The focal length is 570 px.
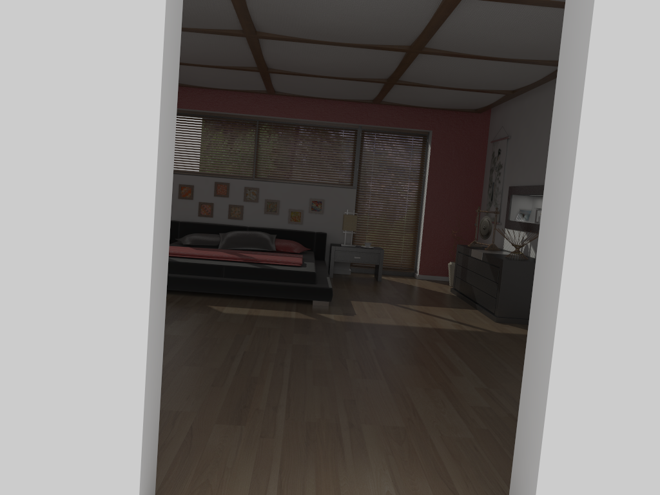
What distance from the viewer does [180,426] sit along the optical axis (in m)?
2.55

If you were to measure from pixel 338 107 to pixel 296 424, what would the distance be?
5.93m

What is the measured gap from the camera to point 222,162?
8089mm

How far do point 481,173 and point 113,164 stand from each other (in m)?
7.07

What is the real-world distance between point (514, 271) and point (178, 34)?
442 centimetres

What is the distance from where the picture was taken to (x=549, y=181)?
6.01ft

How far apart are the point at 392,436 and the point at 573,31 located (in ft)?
5.97

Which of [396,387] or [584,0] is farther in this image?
[396,387]

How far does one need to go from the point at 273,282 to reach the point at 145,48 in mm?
4114

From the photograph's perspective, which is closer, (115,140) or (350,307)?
(115,140)

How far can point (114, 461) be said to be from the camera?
169 centimetres

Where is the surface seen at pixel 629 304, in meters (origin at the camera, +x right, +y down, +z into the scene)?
(0.90, 0.17, 1.71)

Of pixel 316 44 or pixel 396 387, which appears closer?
pixel 396 387

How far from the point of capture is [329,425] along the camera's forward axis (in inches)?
106

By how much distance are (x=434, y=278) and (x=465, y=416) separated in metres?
5.30

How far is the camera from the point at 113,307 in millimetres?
1650

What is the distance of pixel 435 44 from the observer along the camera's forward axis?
15.4 feet

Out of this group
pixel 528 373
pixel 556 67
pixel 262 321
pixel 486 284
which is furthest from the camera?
pixel 486 284

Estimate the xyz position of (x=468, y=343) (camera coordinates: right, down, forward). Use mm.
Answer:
(1101, 762, 4553)

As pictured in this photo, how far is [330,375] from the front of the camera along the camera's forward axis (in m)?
3.45

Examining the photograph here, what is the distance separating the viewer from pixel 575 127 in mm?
1678

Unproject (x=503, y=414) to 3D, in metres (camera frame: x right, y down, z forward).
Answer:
(0.92, 0.88, 3.03)

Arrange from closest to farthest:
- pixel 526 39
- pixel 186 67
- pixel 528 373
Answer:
1. pixel 528 373
2. pixel 526 39
3. pixel 186 67
